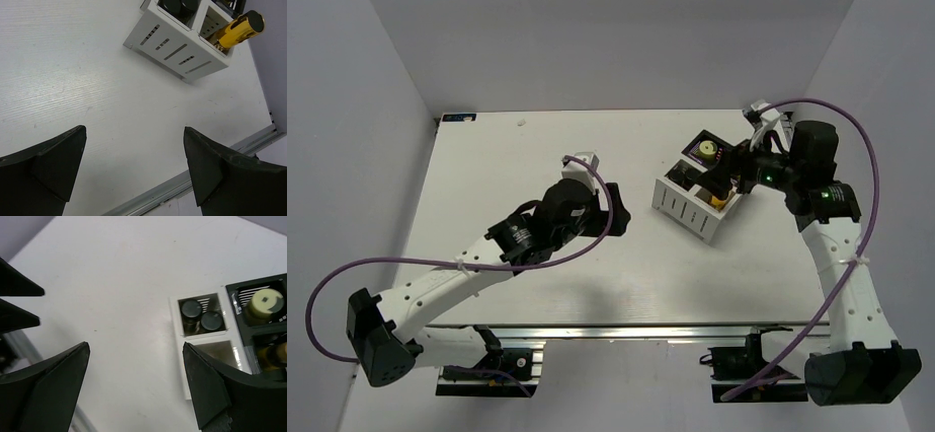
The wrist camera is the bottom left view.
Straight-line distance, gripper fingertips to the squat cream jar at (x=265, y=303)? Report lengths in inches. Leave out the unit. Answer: 10.5
